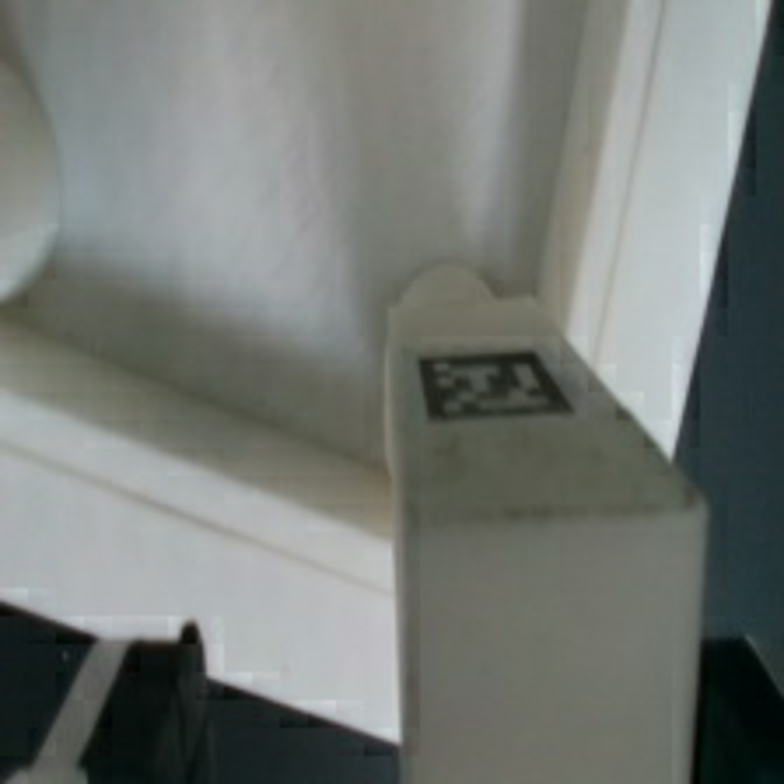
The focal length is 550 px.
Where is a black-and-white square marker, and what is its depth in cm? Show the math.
Pixel: (484, 386)
Edges: (425, 389), (555, 382)
Size in the image = √((555 - 425)² + (389 - 382)²) = 130 px
True size ≈ 1.9 cm
Depth = focal length × true size / size in the image = 550 × 1.9 / 130 = 8.0 cm
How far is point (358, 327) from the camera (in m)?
0.141
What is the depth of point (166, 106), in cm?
13.2
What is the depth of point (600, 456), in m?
0.064
